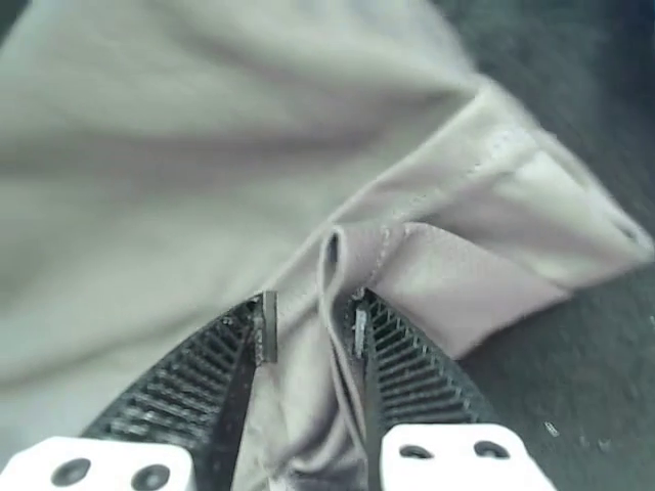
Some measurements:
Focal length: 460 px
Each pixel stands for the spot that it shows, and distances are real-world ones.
The direct distance between the point at 459,452 and the point at 528,408 works out to 8 cm.
The direct distance between the point at 590,330 and the point at 488,44 works out to 9 cm.
The direct distance between the point at 415,474 and the point at 546,373 works out to 8 cm.
From where the picture was taken, the point at 516,423 is about 15 cm away.
From where the picture was taken, the point at 590,330 is about 14 cm away.
Between the point at 415,474 and the point at 528,408, the one more in the foreground is the point at 415,474.
